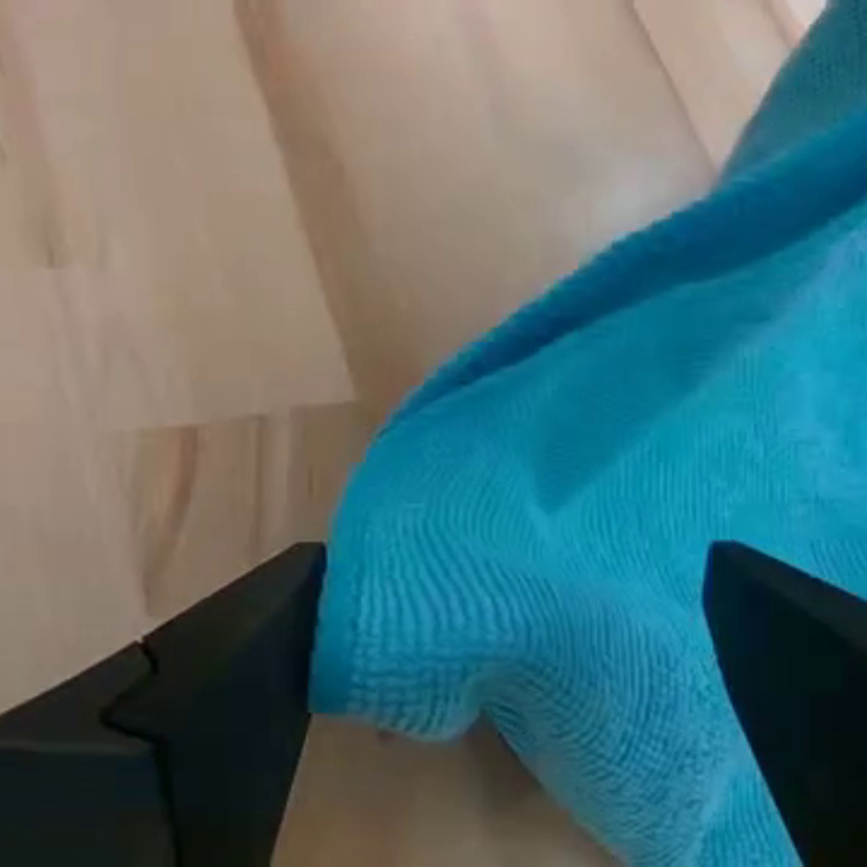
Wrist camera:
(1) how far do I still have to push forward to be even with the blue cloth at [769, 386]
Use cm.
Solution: 9 centimeters
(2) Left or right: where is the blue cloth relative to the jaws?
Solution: right
